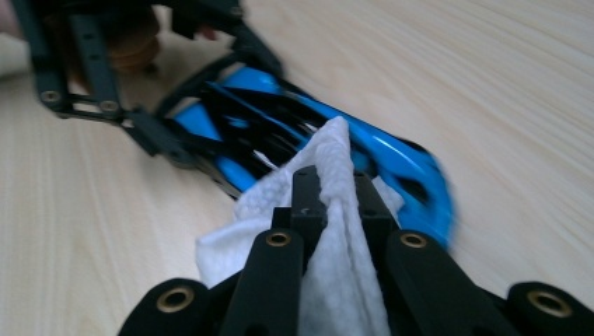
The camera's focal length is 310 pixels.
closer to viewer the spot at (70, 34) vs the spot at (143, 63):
the spot at (70, 34)
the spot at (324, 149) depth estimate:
0.097 metres
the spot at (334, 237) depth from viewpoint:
0.072 metres
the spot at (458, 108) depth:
0.170 metres
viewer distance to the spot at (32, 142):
0.208 metres
